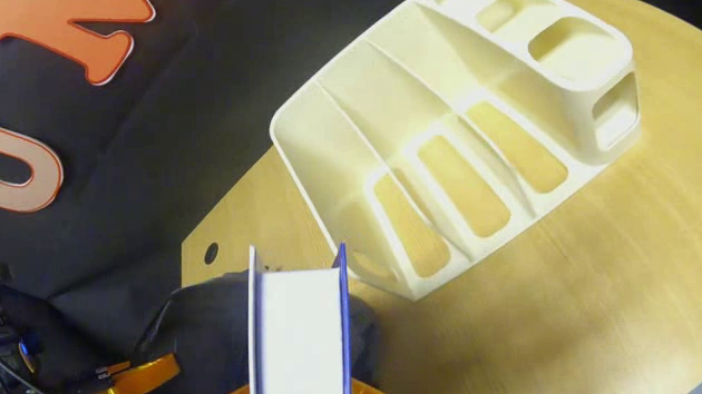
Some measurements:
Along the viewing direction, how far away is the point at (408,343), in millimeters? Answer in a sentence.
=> Seen from the camera, the point at (408,343) lies at a depth of 372 millimeters.
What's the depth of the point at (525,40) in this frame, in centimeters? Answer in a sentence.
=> In this image, the depth of the point at (525,40) is roughly 26.3 centimeters.
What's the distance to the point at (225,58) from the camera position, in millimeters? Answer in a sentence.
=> In this image, the depth of the point at (225,58) is roughly 554 millimeters.
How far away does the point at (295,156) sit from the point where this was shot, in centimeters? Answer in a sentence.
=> From the lens, the point at (295,156) is about 40.1 centimeters away.
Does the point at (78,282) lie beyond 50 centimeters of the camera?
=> yes
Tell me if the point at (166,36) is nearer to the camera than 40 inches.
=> yes
